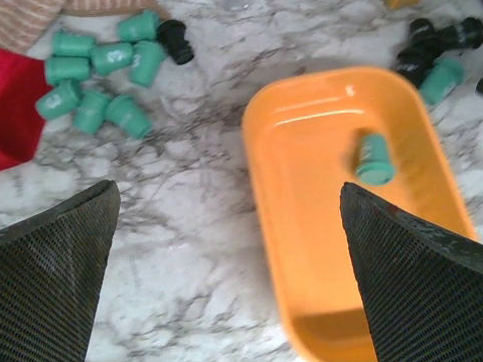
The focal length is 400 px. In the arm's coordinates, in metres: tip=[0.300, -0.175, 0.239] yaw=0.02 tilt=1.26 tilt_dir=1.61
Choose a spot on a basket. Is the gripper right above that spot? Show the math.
Basket: at (313, 241)
Where the gripper would land: (234, 254)
Offset right in the image ~ 0.073 m
Offset up in the image ~ 0.011 m
Image right, in the arm's axes = (cos(yaw), sin(yaw)) = (cos(0.02), sin(0.02)) = (1.000, 0.020)
Image up, in the arm's axes = (-sin(yaw), cos(yaw)) = (-0.020, 1.000)
Move = offset right * image right + offset up * image up = 0.073 * (1.000, 0.020) + 0.011 * (-0.020, 1.000) = (0.073, 0.012) m
Goal = tip + move = (0.300, -0.175) + (0.073, 0.012) = (0.373, -0.163) m
Distance to move = sqrt(0.073**2 + 0.012**2) = 0.074 m
Lined up (within 0.02 m)? 0.074 >= 0.02, so no
